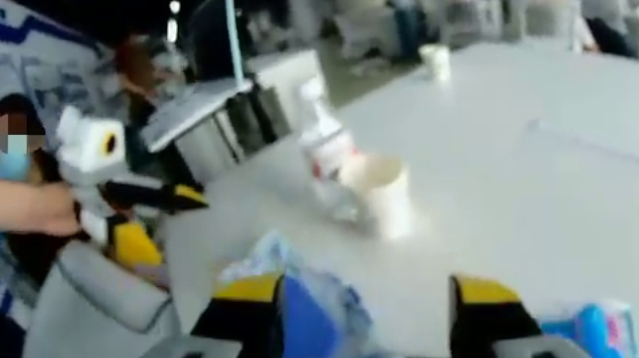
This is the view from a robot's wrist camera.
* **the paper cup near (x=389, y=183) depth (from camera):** 261 millimeters
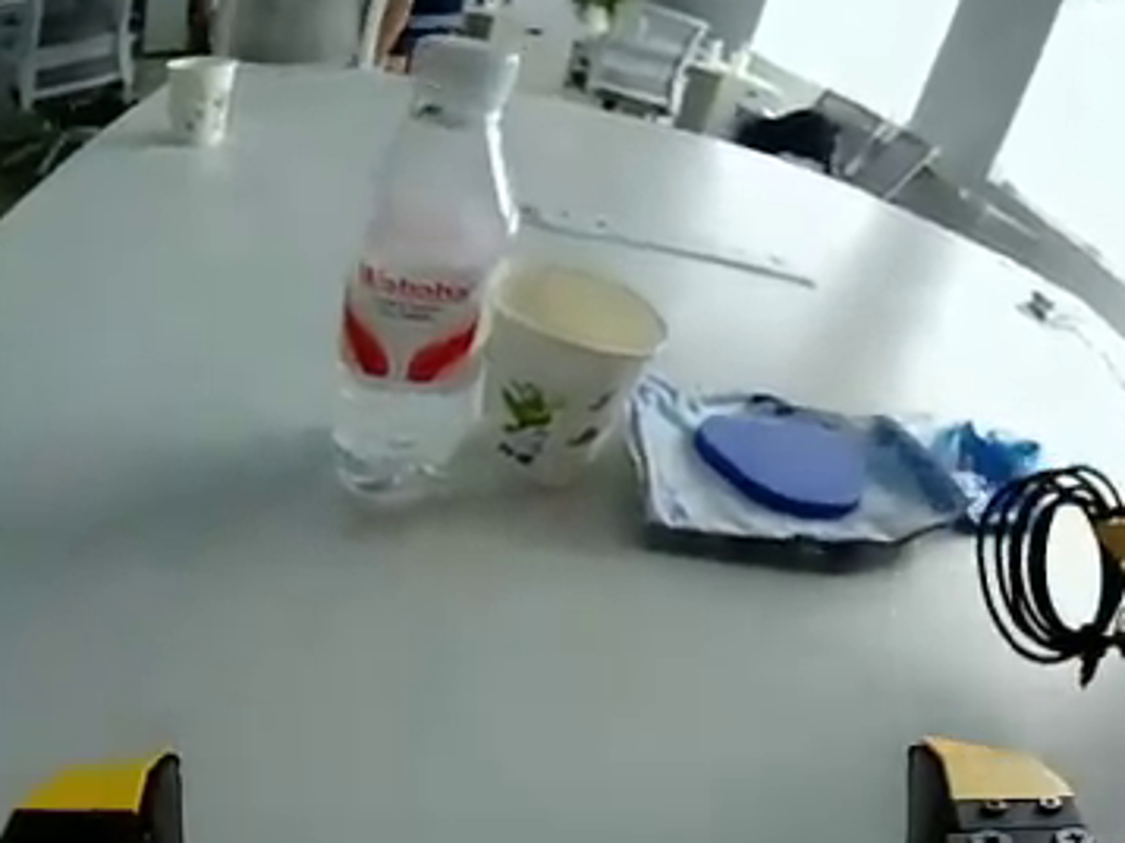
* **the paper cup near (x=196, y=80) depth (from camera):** 486 millimeters
